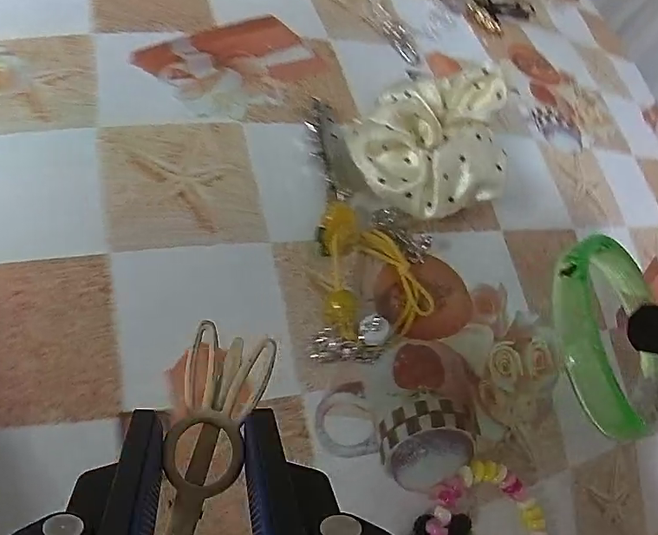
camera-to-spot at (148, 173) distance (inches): 8.4
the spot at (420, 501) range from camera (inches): 7.9
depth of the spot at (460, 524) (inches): 7.8
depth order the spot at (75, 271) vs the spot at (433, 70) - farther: spot at (433, 70)
